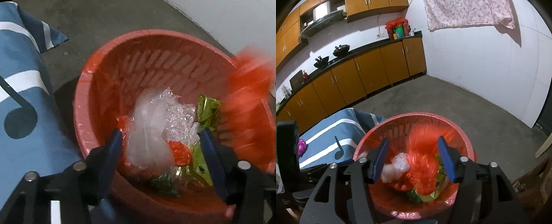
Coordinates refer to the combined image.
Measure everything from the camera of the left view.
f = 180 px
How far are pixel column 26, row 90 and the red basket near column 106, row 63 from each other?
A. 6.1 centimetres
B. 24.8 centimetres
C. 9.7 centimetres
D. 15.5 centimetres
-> C. 9.7 centimetres
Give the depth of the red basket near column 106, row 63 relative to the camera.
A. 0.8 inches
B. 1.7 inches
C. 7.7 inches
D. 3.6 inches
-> C. 7.7 inches
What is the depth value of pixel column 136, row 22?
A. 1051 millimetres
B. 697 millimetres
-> A. 1051 millimetres
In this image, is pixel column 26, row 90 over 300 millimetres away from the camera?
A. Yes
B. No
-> B. No
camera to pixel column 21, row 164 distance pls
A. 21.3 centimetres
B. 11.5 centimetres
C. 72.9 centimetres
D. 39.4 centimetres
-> B. 11.5 centimetres
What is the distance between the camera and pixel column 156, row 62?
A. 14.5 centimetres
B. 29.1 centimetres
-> B. 29.1 centimetres
